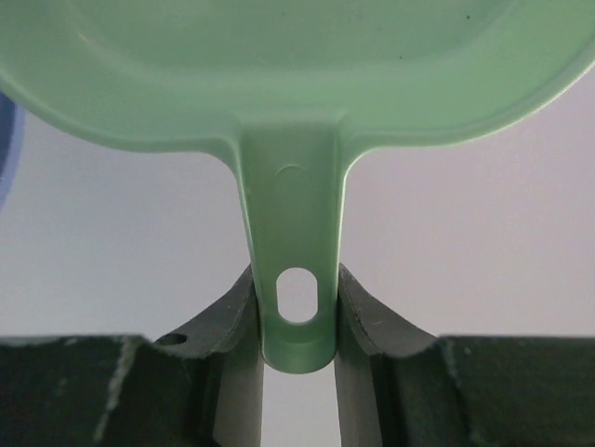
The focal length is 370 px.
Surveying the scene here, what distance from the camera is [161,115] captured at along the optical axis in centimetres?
10.7

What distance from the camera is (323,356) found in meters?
0.12

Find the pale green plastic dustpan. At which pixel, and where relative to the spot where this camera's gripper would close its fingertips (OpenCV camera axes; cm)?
[297, 74], offset (0.1, -6.0, -4.3)

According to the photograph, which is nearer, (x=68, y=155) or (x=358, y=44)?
(x=358, y=44)

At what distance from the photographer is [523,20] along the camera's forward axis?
99mm

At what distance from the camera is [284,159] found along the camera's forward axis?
93 mm

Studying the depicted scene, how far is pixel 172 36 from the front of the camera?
0.10 m

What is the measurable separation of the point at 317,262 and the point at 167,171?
223 millimetres

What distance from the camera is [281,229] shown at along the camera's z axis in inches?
3.99

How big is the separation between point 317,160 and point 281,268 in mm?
34

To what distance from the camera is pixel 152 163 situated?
0.29 meters

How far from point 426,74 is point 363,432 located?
9.5 cm

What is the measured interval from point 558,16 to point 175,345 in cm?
12.5

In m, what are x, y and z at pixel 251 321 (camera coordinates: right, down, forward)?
(-0.011, 0.025, 0.090)

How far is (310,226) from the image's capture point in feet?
0.33

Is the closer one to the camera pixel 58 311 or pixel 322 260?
pixel 322 260

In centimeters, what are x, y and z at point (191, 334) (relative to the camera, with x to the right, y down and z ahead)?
(-2.2, 2.4, 7.5)
